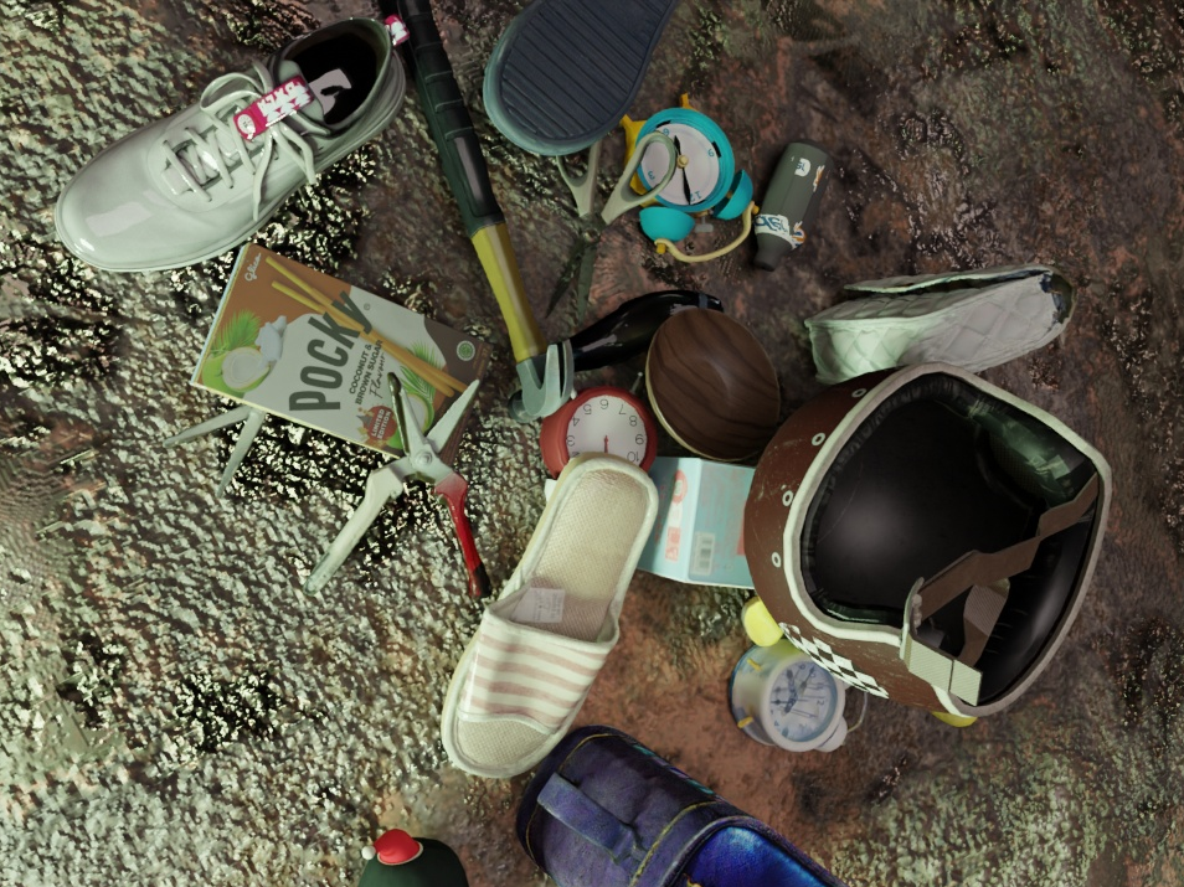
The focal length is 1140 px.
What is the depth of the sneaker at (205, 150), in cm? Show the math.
Opposite edges: (75, 255), (397, 51)
Real size across the line of sight: about 24.9 cm
Size in the image = sqrt((397 - 75)^2 + (255 - 51)^2) = 381 px
Distance = focal length * real size / size in the image = 1140 * 24.9 / 381 = 74.5 cm
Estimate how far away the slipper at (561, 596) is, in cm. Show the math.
Opposite edges: (634, 464), (473, 775)
Real size across the line of sight: about 25.9 cm
Size in the image = sqrt((634 - 473)^2 + (775 - 464)^2) = 350 px
Distance = focal length * real size / size in the image = 1140 * 25.9 / 350 = 84.4 cm
